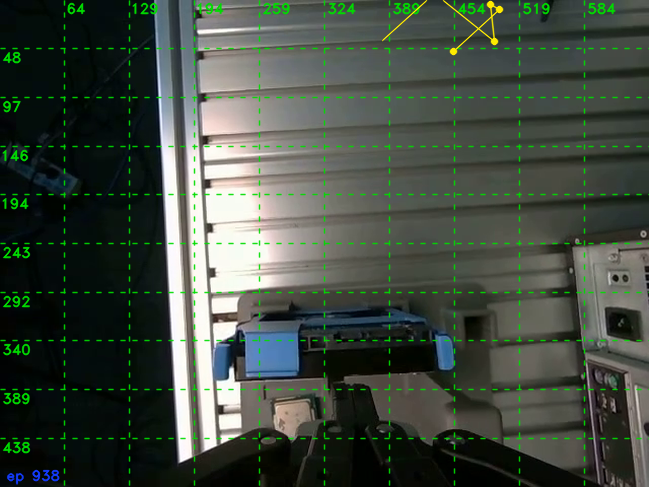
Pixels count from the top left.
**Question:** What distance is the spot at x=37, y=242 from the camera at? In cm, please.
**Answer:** Looks like 114.8 centimetres.

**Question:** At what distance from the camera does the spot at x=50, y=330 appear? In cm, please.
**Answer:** Depth: 113.7 centimetres.

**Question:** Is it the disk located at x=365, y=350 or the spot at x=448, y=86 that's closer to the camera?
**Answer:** The disk located at x=365, y=350.

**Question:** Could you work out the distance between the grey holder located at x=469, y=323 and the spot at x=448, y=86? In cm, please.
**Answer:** Around 21.5 centimetres.

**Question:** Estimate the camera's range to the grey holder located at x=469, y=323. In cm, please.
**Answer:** About 33.7 centimetres.

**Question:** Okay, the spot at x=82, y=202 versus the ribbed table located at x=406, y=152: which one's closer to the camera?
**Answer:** Should be the ribbed table located at x=406, y=152.

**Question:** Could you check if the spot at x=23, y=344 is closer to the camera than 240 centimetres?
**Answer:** Yes.

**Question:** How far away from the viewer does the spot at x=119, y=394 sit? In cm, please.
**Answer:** About 113.9 centimetres from the camera.

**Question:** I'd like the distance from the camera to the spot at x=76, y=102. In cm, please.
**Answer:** It's roughly 118.5 centimetres from the lens.

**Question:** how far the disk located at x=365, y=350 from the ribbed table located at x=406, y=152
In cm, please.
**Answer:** Approximately 22.1 centimetres.

